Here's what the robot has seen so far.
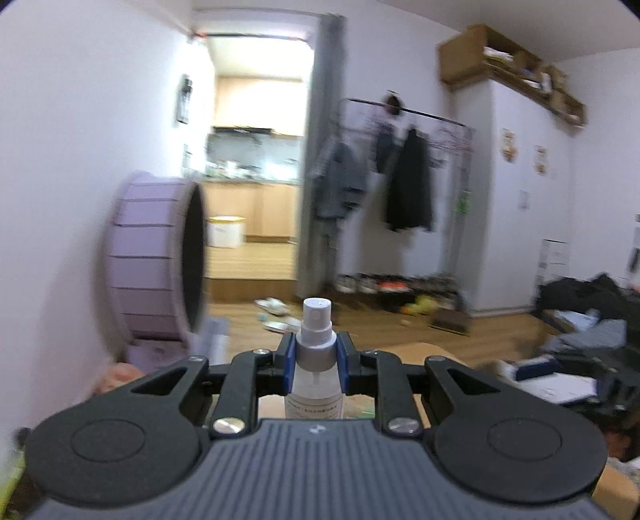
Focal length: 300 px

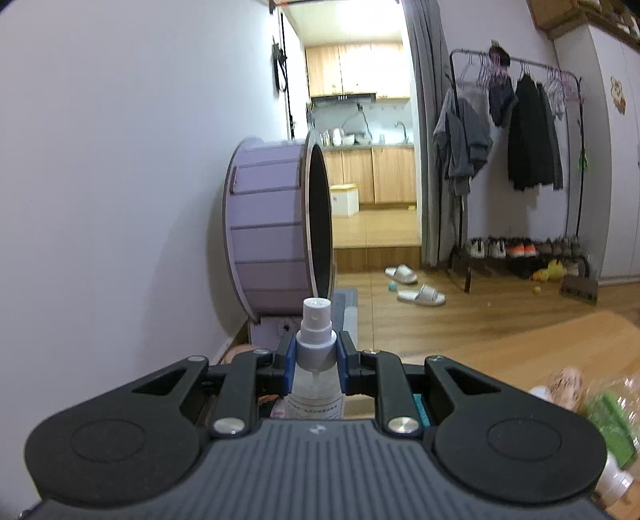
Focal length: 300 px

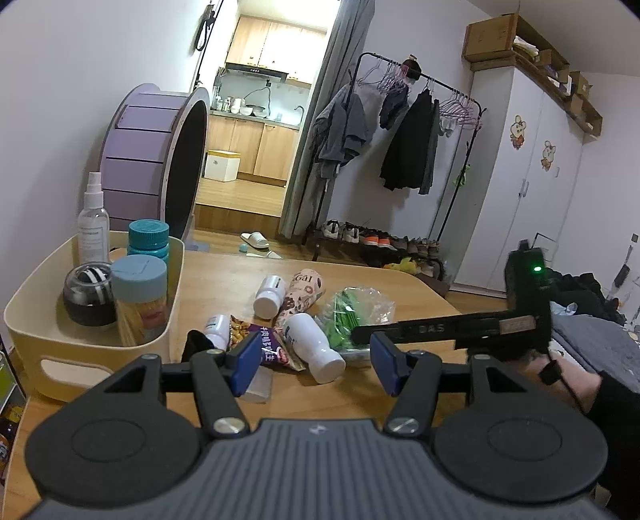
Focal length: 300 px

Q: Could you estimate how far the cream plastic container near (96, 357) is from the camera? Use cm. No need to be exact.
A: 13
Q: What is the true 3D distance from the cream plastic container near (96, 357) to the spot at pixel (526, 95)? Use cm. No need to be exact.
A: 260
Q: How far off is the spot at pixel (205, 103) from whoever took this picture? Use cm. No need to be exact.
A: 119
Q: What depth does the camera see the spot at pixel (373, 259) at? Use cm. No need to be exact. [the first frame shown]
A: 222
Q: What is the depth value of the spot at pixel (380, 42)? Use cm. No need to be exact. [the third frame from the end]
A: 185
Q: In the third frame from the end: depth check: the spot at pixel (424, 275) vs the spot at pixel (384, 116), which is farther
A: spot at pixel (424, 275)
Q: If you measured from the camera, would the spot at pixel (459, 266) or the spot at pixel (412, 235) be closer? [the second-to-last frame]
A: spot at pixel (459, 266)
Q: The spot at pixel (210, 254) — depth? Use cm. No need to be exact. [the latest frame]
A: 46
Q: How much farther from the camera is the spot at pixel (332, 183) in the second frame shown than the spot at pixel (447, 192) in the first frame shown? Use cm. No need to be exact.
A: 121
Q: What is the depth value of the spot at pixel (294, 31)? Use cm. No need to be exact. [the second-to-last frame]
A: 244
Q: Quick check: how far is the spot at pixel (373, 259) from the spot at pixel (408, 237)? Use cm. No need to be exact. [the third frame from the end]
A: 34
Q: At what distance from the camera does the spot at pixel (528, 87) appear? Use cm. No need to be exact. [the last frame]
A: 152
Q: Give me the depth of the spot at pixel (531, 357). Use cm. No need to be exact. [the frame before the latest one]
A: 30
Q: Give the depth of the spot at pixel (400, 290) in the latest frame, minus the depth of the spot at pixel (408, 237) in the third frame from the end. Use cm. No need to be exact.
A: -171
